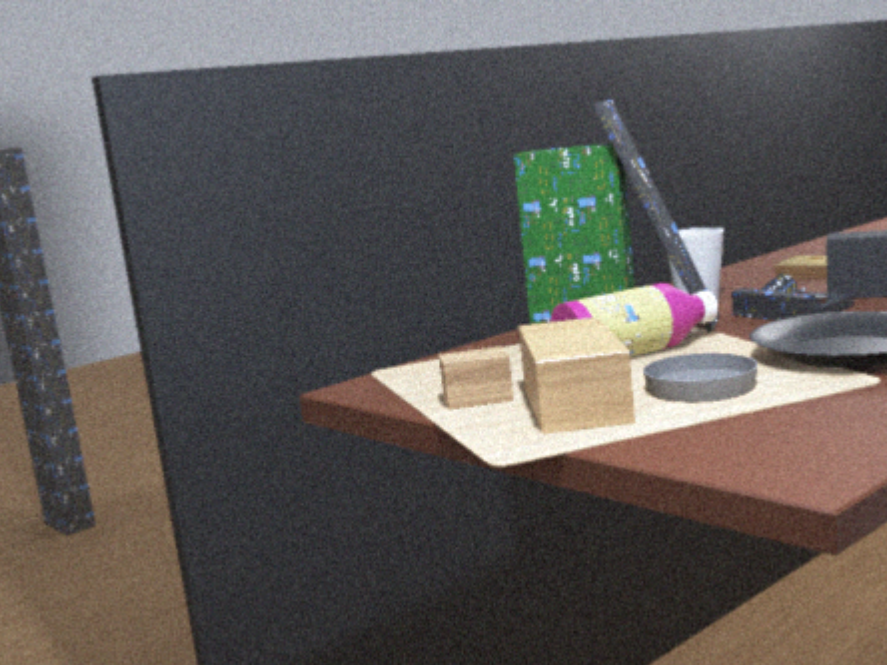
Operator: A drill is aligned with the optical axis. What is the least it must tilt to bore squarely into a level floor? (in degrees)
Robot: about 79°
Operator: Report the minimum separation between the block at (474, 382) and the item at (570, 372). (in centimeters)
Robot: about 1.3 cm
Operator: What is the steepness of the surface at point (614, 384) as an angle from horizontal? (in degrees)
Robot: about 90°
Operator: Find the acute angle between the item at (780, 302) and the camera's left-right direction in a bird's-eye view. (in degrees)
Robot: about 57°
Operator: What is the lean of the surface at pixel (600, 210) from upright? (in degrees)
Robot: about 0°
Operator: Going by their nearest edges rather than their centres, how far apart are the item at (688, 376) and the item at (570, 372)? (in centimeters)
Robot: about 2.5 cm
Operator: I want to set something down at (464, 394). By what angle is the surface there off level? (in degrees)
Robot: about 90°
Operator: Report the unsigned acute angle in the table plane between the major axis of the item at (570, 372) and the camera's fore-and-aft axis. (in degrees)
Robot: about 0°
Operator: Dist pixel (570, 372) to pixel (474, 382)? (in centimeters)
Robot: about 12.7 cm
